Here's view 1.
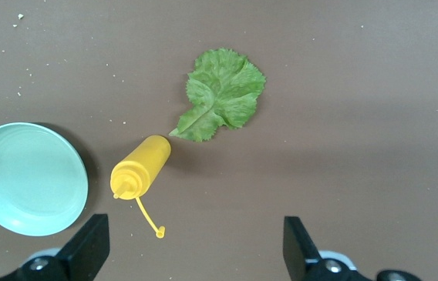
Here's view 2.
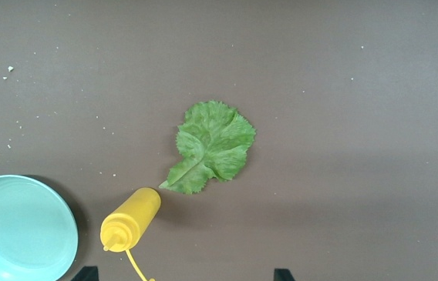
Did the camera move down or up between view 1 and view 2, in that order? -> up
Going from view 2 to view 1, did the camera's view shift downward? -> yes
